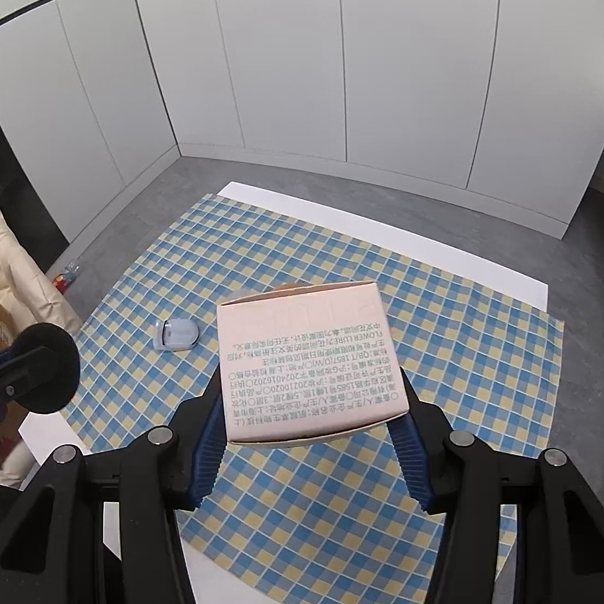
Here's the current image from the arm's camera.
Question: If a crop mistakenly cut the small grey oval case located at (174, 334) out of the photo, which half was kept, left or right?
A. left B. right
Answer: B

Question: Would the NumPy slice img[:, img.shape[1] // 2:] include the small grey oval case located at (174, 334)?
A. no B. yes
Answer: A

